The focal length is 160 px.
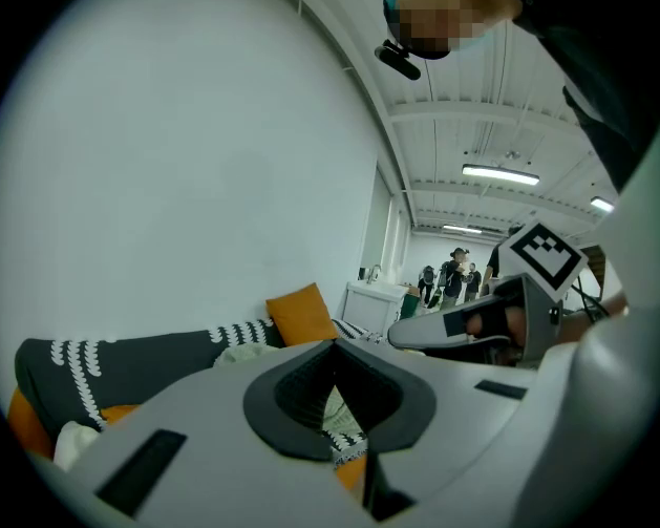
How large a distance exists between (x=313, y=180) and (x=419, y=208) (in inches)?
171.77

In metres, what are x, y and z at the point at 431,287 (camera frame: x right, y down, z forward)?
(3.129, 0.724, 4.339)

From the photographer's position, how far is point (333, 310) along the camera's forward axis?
1373 millimetres

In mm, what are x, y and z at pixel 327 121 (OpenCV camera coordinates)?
(-18, -979, 857)

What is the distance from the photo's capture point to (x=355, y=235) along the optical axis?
4.874 feet

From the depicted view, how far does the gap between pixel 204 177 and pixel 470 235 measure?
20.676ft

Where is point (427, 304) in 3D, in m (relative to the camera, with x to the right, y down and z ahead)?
(3.031, 1.289, 4.377)

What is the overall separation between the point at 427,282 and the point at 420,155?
366.0 centimetres

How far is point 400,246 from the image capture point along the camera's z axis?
4.185 metres

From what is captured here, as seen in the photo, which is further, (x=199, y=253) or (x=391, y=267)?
(x=391, y=267)

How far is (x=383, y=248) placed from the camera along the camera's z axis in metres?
3.127

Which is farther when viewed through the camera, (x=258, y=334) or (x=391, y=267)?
(x=391, y=267)

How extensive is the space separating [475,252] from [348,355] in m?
6.194

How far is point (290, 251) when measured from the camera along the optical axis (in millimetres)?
836

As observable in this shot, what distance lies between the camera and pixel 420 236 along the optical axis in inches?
196.59

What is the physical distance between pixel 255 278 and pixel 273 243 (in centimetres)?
18.9

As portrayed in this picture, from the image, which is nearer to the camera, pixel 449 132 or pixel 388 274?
pixel 449 132

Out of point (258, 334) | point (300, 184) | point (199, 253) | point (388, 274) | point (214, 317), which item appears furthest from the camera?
point (388, 274)

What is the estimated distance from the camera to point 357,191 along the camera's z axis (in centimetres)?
137.8

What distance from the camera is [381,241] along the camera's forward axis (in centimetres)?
294.8

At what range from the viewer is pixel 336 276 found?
1317 mm

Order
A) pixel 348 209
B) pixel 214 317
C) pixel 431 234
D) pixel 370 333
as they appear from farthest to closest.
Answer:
1. pixel 431 234
2. pixel 348 209
3. pixel 370 333
4. pixel 214 317

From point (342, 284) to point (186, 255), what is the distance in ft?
3.930
